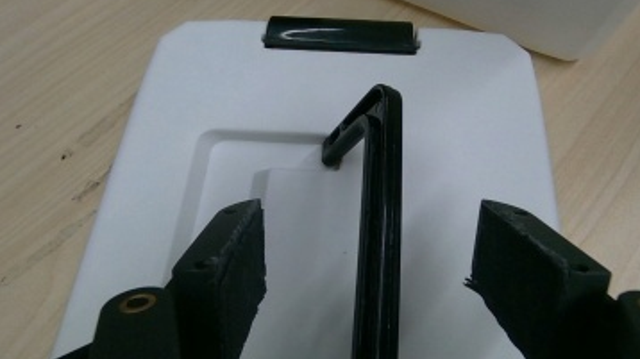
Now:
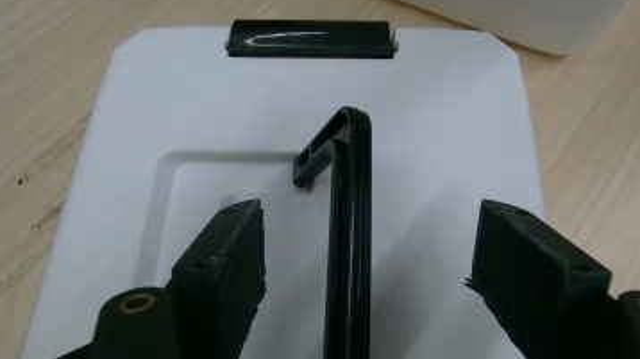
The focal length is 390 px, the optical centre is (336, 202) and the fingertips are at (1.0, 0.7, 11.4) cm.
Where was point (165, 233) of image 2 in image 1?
[200, 206]
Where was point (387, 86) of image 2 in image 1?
[410, 80]
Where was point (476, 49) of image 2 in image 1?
[492, 49]
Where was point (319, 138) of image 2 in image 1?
[350, 116]
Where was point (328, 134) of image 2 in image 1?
[361, 111]
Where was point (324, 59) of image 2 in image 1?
[352, 54]
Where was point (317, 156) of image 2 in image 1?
[348, 132]
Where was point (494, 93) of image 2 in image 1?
[508, 89]
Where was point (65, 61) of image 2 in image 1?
[109, 51]
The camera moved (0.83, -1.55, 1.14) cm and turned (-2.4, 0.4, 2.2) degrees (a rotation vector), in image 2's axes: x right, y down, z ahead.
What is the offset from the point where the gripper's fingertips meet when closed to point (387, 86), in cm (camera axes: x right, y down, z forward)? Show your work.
Same point in image 1: (410, 80)
Lens distortion: small
Corrected for the turn = (410, 80) rotated by (2.4, -0.4, -2.2) degrees = (403, 59)
Shift in y = 59 - 86 = -27 px
Pixels from centre = 59 - 202 = -143 px
Depth = (focal length × move down - pixels from centre × move ahead) / shift = (390 × (-1.55) - (-143) × 1.14) / (-27) = (-604.5 - (-163.02)) / (-27) = -441.48 / (-27) = 16.4 cm
Right of the camera = (x - centre x) × depth / focal length = (387 - 336) × 16.4 / 390 = 2.1 cm
Down from the camera = (y - centre y) × depth / focal length = (86 - 202) × 16.4 / 390 = -4.9 cm
Offset = (right, down, depth) - fingertips = (2.1, -4.9, 16.4) - (1.0, 0.7, 11.4) = (1.1, -5.6, 5.0) cm
Between the fingers? no
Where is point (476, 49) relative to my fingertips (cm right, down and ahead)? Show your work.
Same point in image 1: (492, 49)
Lens distortion: small
Corrected for the turn = (492, 49) rotated by (2.4, -0.4, -2.2) degrees = (485, 24)
Shift in y = 24 - 49 = -25 px
Pixels from centre = 24 - 202 = -178 px
Depth = (focal length × move down - pixels from centre × move ahead) / shift = (390 × (-1.55) - (-178) × 1.14) / (-25) = (-604.5 - (-202.92)) / (-25) = -401.58 / (-25) = 16.1 cm
Right of the camera = (x - centre x) × depth / focal length = (476 - 336) × 16.1 / 390 = 5.8 cm
Down from the camera = (y - centre y) × depth / focal length = (49 - 202) × 16.1 / 390 = -6.3 cm
Offset = (right, down, depth) - fingertips = (5.8, -6.3, 16.1) - (1.0, 0.7, 11.4) = (4.8, -7.0, 4.7) cm
Between the fingers? no
